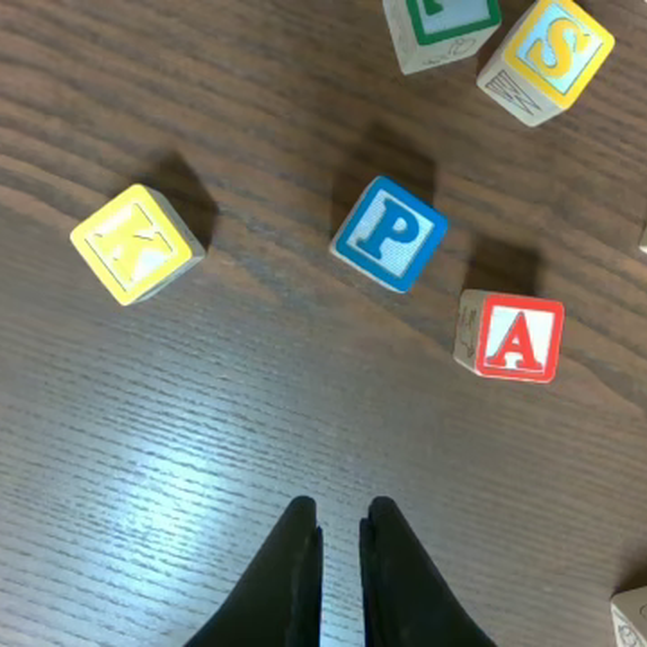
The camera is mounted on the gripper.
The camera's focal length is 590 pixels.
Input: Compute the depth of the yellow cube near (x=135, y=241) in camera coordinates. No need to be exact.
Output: 19 centimeters
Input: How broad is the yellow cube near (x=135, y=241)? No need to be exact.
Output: 3 centimeters
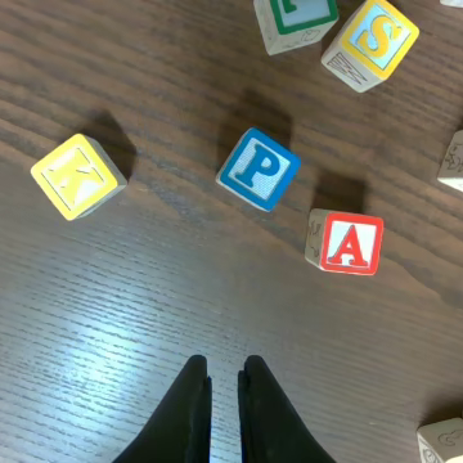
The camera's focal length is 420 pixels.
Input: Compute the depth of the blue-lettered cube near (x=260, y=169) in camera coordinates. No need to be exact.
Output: 20 centimeters
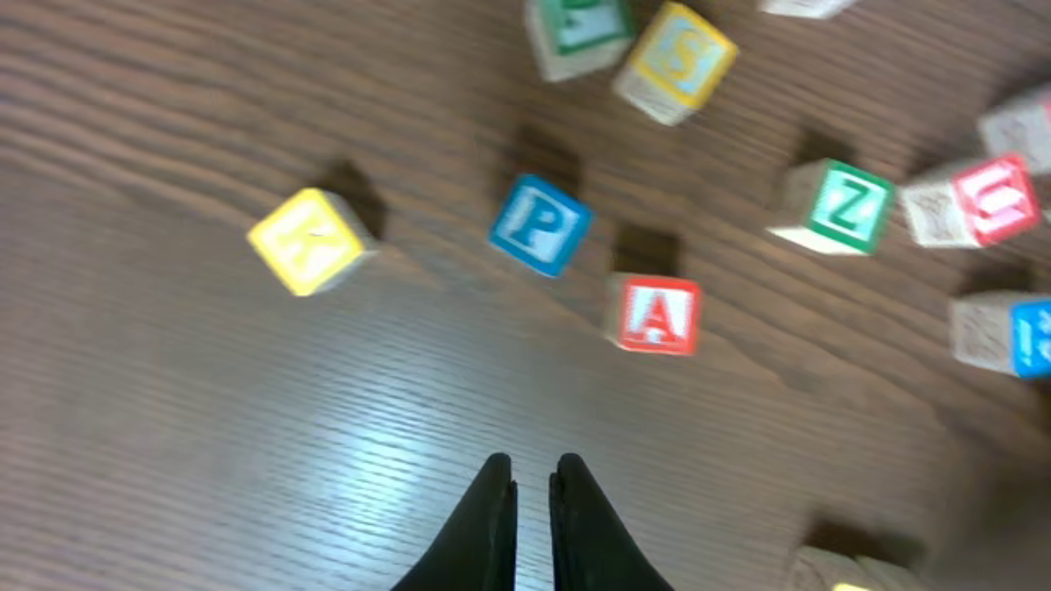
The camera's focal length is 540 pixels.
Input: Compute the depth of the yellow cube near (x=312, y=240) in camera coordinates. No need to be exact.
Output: 20 centimeters
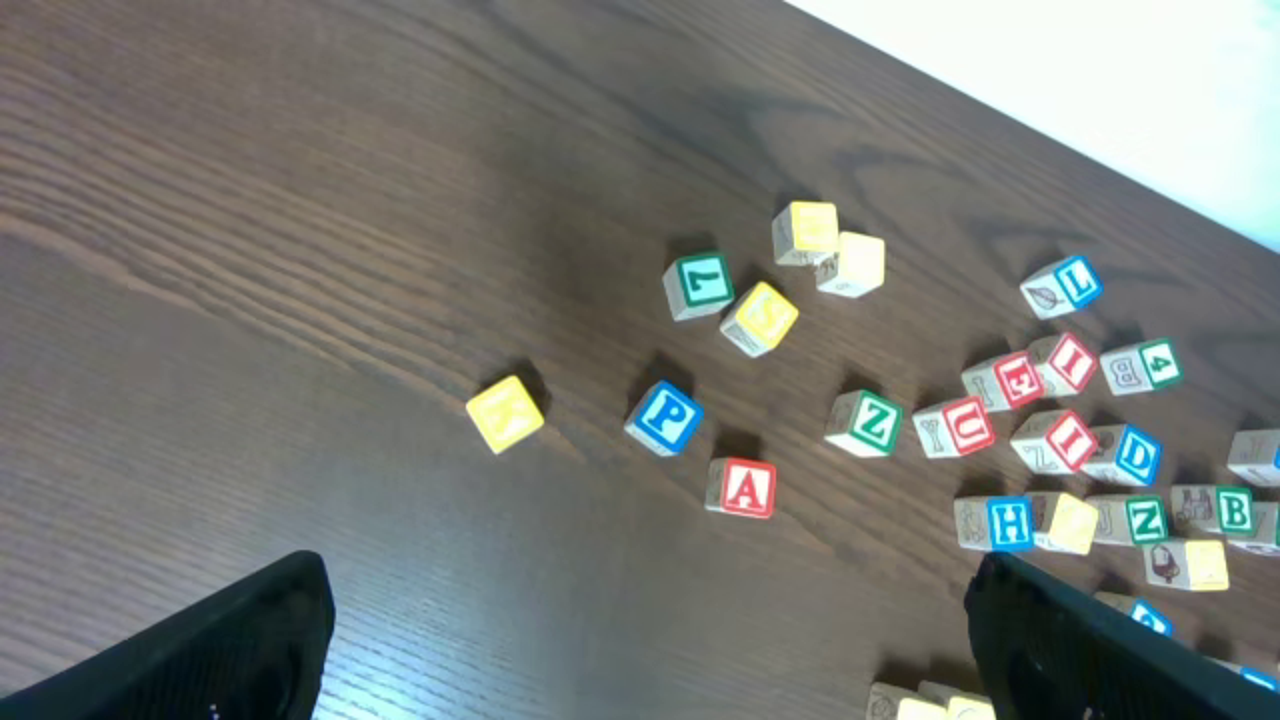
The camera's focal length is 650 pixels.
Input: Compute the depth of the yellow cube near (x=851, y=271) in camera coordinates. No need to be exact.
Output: 39 centimeters
